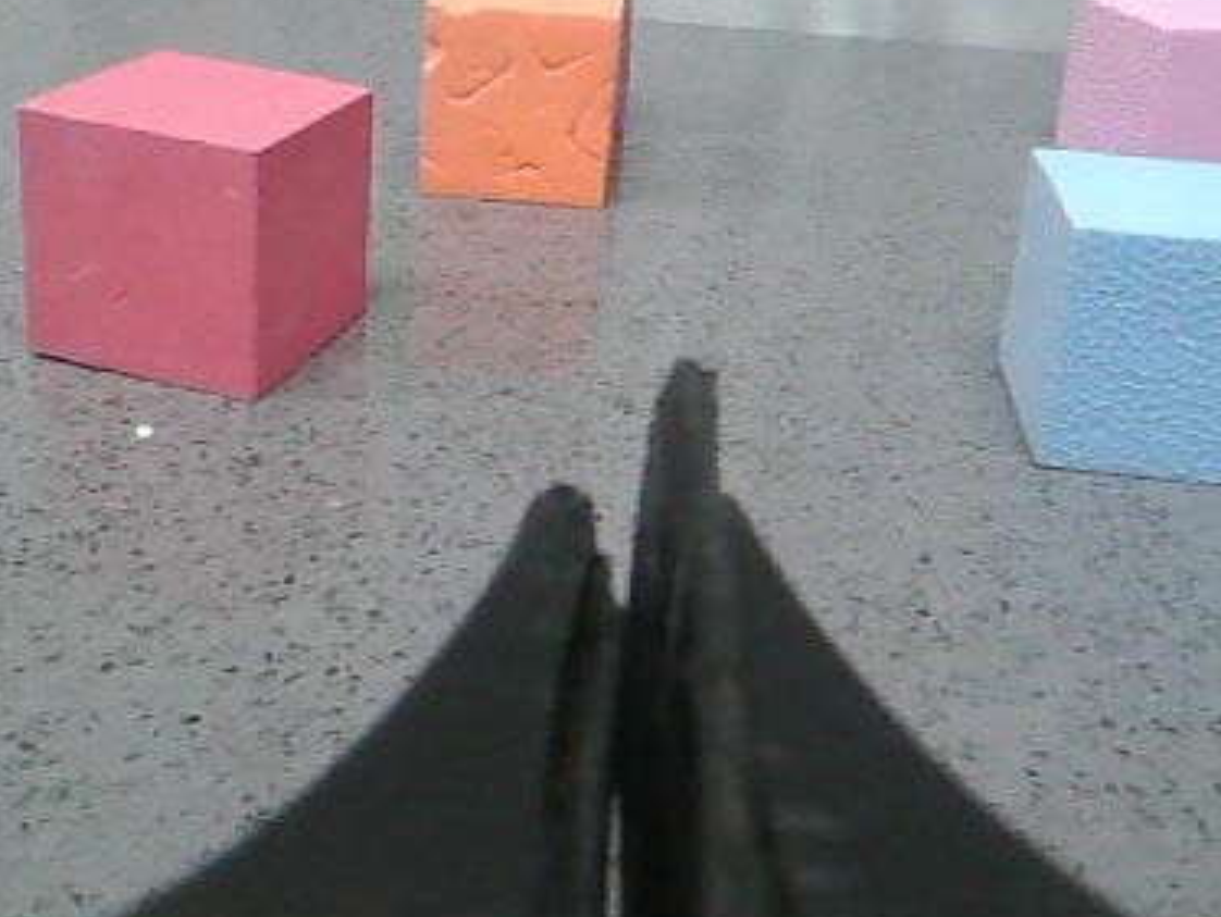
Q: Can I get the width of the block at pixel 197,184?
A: Maybe 7.9 centimeters.
